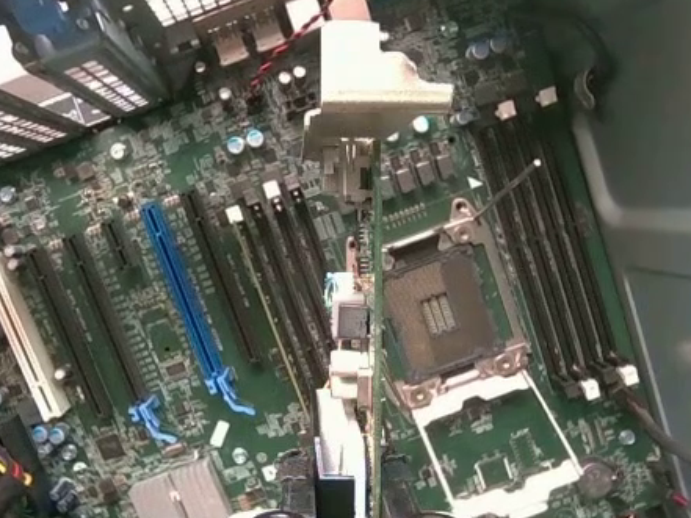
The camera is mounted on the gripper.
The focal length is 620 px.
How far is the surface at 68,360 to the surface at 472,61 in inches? 9.8 in
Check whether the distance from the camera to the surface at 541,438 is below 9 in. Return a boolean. False
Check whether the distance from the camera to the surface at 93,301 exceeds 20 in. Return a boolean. False
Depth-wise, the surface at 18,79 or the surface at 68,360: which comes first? The surface at 18,79
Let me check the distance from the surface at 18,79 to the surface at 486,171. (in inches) 8.3 in
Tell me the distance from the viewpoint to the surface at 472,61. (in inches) 12.2 in
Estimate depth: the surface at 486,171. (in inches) 12.3 in
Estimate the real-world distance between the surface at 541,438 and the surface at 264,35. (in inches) 9.7 in
